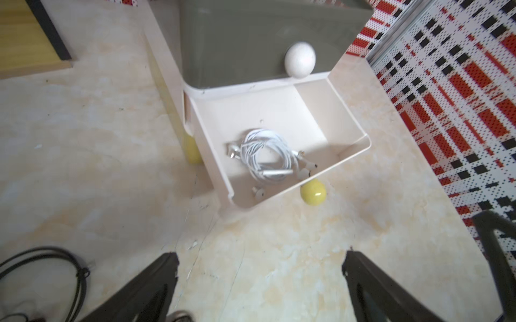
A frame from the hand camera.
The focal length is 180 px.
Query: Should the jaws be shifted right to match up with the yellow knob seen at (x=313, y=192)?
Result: yes
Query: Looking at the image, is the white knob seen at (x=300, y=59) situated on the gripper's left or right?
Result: Right, judging by the image.
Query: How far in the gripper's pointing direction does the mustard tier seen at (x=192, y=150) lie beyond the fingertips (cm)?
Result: 15.5 cm forward.
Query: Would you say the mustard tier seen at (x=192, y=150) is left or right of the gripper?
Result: From what I can see, left.
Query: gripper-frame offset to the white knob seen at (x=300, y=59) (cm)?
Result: It's 3.5 cm right, 8.9 cm up and 12.0 cm forward.
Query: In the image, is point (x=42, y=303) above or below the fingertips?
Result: In the image, point (x=42, y=303) is below the fingertips.
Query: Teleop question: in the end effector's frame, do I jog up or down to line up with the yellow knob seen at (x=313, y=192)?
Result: You'd move down.
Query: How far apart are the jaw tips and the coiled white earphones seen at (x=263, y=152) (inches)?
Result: Close to 5.9 in.
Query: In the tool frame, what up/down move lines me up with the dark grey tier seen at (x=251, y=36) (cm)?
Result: Move the gripper 10.4 cm up.
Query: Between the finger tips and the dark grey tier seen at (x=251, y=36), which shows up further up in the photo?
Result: In the photo, the dark grey tier seen at (x=251, y=36) appears further up.
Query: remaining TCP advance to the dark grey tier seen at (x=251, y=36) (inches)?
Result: Around 4.0 in forward.
